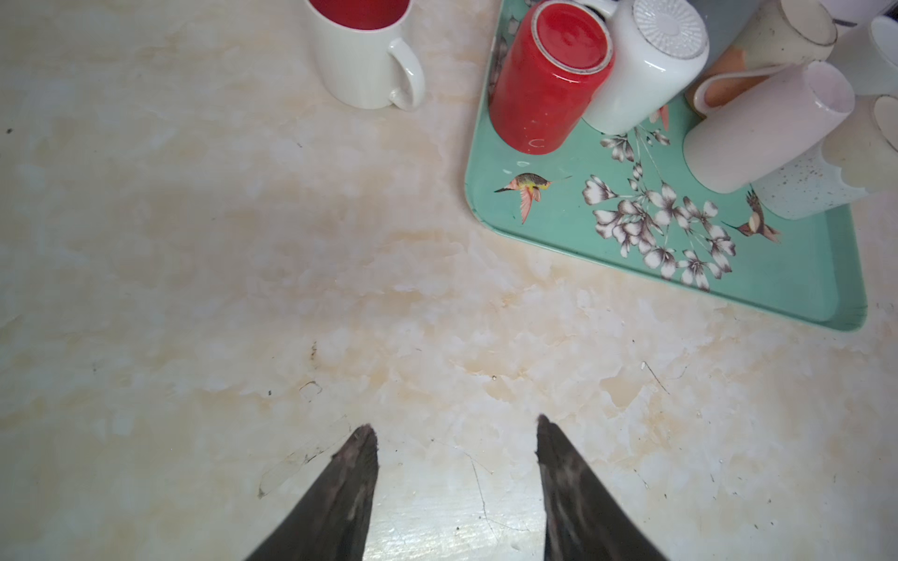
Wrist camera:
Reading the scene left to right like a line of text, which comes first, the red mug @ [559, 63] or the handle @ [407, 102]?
the handle
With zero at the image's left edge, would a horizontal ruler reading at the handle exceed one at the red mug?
no
